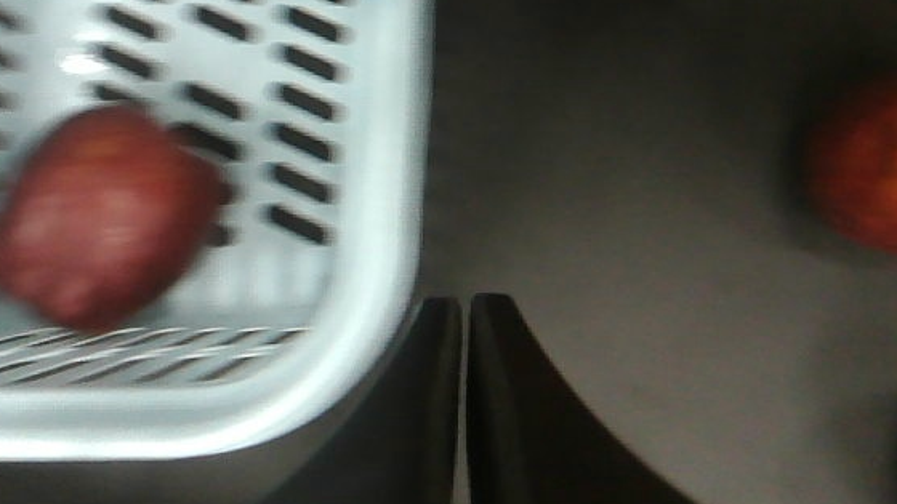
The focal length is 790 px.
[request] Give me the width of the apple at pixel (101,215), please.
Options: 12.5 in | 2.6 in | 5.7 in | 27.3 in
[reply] 2.6 in
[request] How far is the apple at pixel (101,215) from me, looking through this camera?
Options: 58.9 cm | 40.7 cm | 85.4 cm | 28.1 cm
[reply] 28.1 cm
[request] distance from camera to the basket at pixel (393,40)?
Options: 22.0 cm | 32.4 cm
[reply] 22.0 cm
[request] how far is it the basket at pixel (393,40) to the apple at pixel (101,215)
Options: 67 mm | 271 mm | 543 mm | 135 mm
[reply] 135 mm
